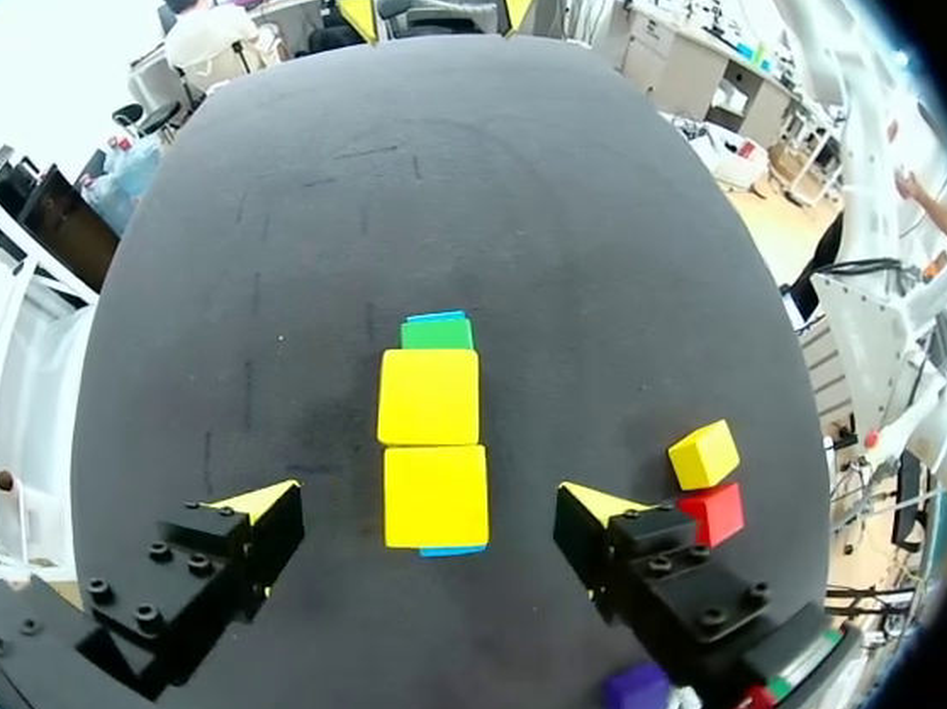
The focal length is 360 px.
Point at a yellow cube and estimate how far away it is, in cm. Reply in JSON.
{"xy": [435, 485], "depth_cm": 10.4}
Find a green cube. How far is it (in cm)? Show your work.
Position in the image: (450, 333)
Endpoints: (401, 334), (470, 334)
Apparent span = 470 − 401 = 69 px
True span ≈ 3.0 cm
Distance from the camera = focal length × true span / apparent span = 360 × 3.0 / 69 = 15.7 cm
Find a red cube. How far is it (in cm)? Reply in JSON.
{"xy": [718, 506], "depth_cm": 13.8}
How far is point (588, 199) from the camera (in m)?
0.258
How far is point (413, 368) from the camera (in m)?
0.116
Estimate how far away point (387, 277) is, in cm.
23.5
